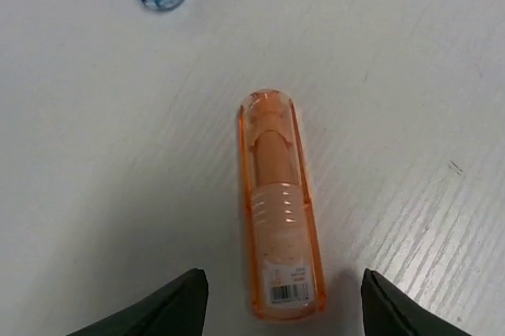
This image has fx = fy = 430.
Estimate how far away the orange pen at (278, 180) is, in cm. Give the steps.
Actual size ~ 8.5 cm
Edges: (270, 89), (291, 319)
Apparent size = sqrt((291 - 270)**2 + (319 - 89)**2) = 231 px
Depth = focal length * actual size / apparent size = 430 * 8.5 / 231 = 15.8 cm
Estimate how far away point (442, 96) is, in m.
0.17
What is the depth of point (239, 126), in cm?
16.5
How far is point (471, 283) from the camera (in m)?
0.16
